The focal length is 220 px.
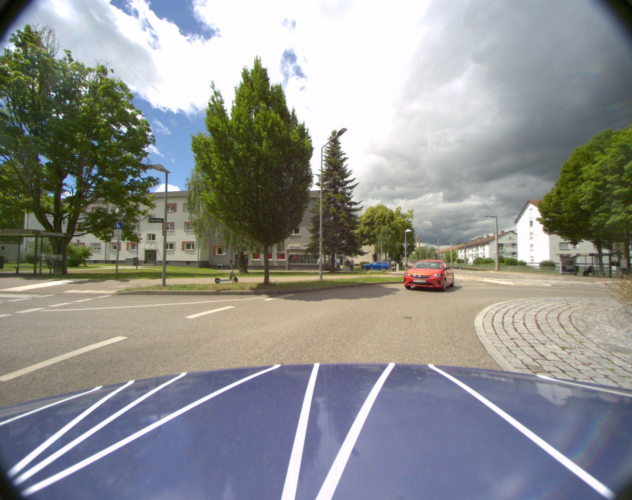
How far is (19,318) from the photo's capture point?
574cm

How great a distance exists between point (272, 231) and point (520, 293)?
10.9 metres

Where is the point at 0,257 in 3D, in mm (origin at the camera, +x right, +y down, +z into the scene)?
(-18590, 301, 13039)

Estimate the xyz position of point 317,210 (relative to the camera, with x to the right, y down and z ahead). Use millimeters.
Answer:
(32, -4688, 24555)

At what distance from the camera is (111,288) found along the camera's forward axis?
1010cm

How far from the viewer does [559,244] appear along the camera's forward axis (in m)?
43.9

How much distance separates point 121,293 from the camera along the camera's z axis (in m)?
9.21

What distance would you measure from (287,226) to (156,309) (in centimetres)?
631

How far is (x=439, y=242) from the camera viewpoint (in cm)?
6966

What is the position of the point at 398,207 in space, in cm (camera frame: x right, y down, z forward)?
(2266, -1261, 6218)

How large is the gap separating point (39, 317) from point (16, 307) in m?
2.05

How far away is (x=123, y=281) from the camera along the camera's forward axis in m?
11.6

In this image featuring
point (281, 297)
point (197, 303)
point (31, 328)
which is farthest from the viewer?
point (281, 297)

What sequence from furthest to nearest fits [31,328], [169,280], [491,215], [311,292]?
[491,215] → [169,280] → [311,292] → [31,328]

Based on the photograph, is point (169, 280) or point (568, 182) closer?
point (169, 280)

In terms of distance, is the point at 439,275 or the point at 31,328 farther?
the point at 439,275

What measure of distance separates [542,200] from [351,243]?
22.9m

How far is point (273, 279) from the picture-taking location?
584 inches

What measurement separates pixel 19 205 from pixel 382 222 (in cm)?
4541

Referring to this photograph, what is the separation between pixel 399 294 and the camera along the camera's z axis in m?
9.02

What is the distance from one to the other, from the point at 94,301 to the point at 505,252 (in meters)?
92.2

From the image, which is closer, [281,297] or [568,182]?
[281,297]

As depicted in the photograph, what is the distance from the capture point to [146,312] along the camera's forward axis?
254 inches
